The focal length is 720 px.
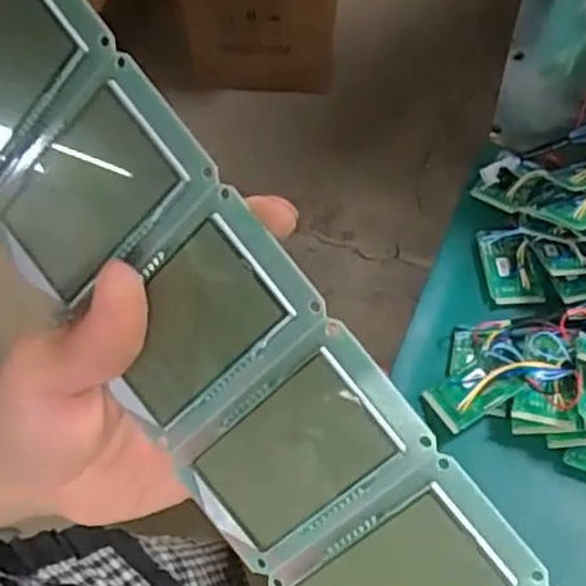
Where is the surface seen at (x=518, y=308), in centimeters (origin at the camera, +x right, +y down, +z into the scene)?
(20.2, 1.4, 62.6)

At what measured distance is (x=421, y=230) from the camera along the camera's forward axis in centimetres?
148.8

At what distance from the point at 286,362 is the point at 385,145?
5.333ft

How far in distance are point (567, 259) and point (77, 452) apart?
49.9 centimetres

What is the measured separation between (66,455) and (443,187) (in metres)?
1.55

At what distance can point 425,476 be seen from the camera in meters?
0.20

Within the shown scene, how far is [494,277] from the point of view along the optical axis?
65.1 centimetres

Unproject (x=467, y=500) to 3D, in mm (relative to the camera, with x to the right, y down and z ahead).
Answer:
(49, 58, 194)

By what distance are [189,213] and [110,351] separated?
4.5 centimetres

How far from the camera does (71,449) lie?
0.760 ft

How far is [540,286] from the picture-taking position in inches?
24.71

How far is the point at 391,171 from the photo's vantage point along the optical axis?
1.77 metres

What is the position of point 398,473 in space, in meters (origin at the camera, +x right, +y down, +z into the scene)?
(0.030, 0.051, 0.197)

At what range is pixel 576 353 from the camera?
21.53 inches

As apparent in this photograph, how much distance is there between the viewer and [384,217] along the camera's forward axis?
4.985 feet

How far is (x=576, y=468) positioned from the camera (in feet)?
1.78
